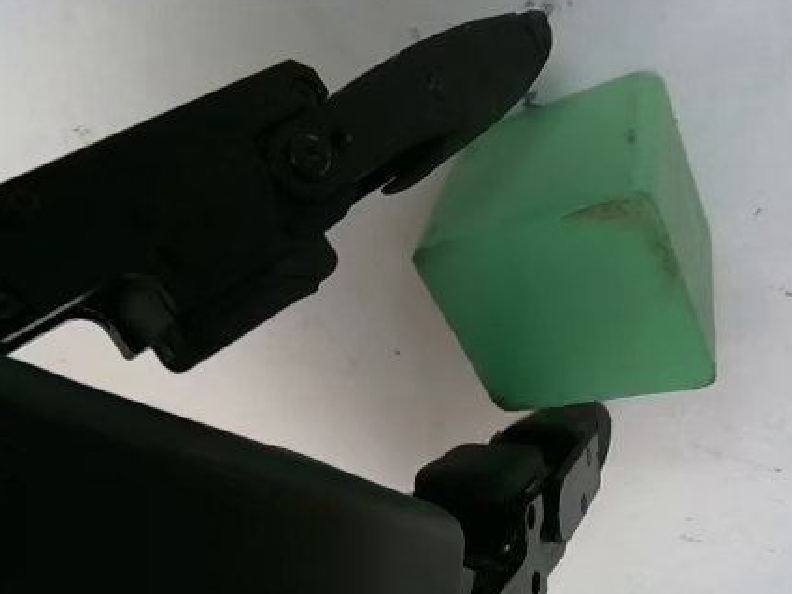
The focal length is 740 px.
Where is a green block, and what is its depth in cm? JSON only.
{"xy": [565, 253], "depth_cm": 13.6}
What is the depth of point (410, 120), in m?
0.102
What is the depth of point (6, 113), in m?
0.221
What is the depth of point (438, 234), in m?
0.148
